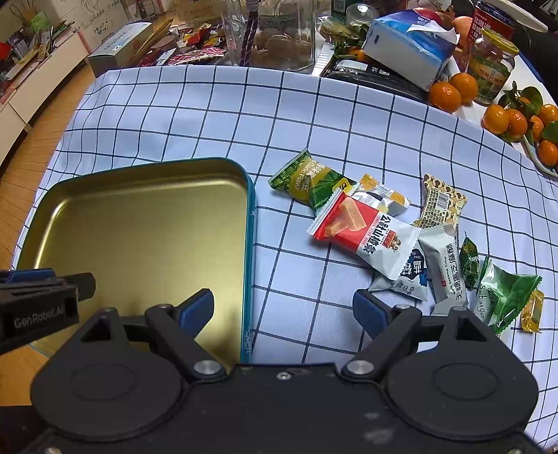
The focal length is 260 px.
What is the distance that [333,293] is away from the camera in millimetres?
203

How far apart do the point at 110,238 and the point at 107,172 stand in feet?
0.245

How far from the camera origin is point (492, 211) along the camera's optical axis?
219 millimetres

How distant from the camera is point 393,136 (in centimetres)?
25.2

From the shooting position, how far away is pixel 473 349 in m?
0.053

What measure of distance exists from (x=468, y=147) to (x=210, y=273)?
1.019 ft

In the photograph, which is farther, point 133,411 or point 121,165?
point 121,165

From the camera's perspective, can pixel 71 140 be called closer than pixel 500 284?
No

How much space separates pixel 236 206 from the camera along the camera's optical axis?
0.239 meters

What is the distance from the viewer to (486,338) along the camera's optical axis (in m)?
0.060

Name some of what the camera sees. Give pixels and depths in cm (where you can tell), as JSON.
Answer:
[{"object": "green torn wrapper", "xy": [505, 297], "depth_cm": 15.3}, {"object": "lidded jar", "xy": [492, 66]}, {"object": "tissue pack", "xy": [408, 45], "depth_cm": 22.7}, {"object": "cashew packet", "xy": [441, 202], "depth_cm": 20.7}, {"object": "checked cloth", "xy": [209, 115], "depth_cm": 27.1}, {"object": "grey packet", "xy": [446, 265], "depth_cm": 17.3}]

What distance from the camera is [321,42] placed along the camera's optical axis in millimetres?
335

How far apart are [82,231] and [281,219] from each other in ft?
0.784

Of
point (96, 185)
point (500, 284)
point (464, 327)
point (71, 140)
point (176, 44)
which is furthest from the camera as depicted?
point (176, 44)

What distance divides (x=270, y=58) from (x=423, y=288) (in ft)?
1.072

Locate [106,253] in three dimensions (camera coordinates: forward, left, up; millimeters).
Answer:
(229, 190, -25)

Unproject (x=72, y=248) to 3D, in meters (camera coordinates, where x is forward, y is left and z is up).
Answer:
(0.234, 0.256, -0.022)

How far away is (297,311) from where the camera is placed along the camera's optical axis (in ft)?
0.651
